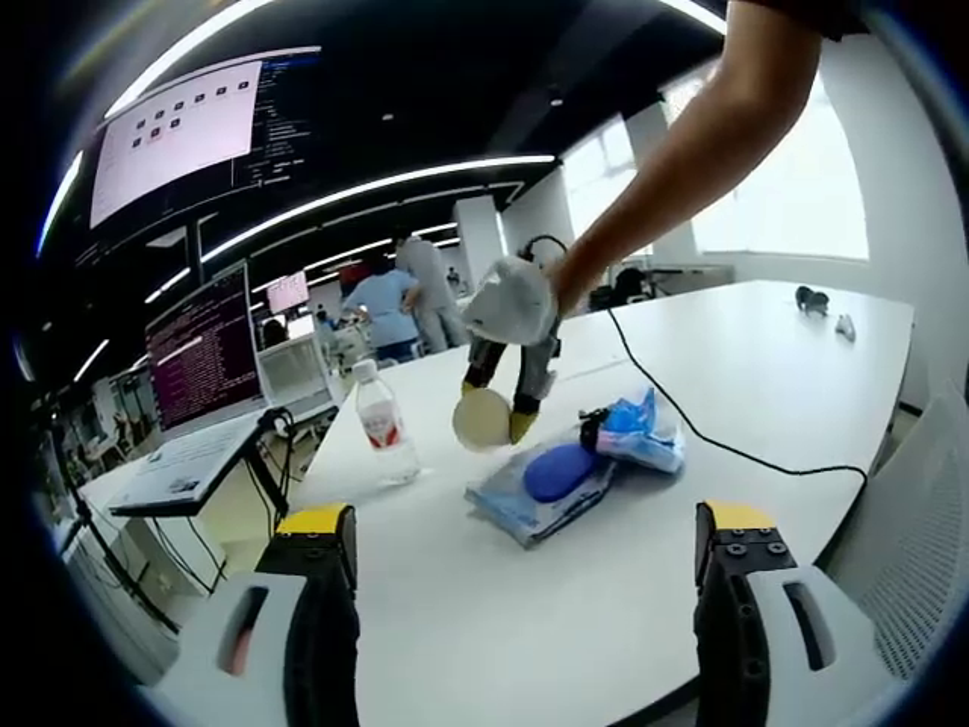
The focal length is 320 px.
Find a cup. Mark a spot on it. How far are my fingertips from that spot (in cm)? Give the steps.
Where the fingertips would meet: at (510, 498), depth ≈ 12.4 cm
Cup: at (483, 420), depth ≈ 35.3 cm
Ahead = object depth − fingertip depth = 35.3 − 12.4 = 22.9 cm
Right of the fingertips ≈ -3.3 cm
Down from the fingertips ≈ 0.0 cm
Straight-line distance = √(ahead² + right² + down²) = √(22.9² + (-3.3)² + 0.0²) = 23.1 cm
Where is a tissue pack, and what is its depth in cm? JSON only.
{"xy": [636, 432], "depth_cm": 33.1}
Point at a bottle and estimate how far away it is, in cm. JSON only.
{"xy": [383, 424], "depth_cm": 39.0}
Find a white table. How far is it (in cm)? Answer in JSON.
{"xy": [759, 364], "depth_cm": 52.2}
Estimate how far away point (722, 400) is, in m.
0.441
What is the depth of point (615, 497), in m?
0.318
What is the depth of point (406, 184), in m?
4.185
